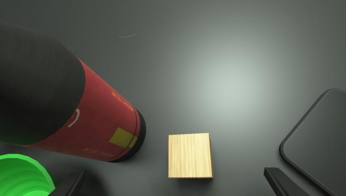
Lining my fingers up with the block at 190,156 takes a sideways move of 1 centimetre right.
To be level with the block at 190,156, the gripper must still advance 2 centimetres.
